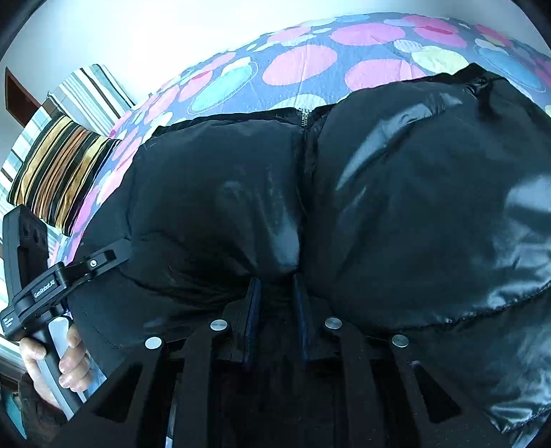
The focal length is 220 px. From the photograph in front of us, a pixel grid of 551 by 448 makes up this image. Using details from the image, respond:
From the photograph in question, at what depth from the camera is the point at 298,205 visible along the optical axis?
11.7 centimetres

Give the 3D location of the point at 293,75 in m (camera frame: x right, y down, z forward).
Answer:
(0.026, -0.229, 0.280)

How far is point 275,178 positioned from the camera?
0.119 m

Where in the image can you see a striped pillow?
(59, 176)

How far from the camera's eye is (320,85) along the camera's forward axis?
0.241 m

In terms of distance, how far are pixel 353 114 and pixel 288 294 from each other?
0.348 feet

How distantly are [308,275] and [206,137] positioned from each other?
0.108 metres

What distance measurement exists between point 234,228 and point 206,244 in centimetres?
1.9

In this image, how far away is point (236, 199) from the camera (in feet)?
0.386

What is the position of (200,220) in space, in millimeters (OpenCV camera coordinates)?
(-43, -2, 119)

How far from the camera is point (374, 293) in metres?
0.088

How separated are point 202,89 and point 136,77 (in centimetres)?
65.5

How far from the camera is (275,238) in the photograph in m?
0.112

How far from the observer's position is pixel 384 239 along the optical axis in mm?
91

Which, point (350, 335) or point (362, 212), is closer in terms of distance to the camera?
point (350, 335)

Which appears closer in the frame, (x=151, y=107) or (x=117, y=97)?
(x=151, y=107)

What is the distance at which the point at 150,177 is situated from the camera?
146 millimetres

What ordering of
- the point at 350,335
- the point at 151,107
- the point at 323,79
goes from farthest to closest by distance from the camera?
1. the point at 151,107
2. the point at 323,79
3. the point at 350,335
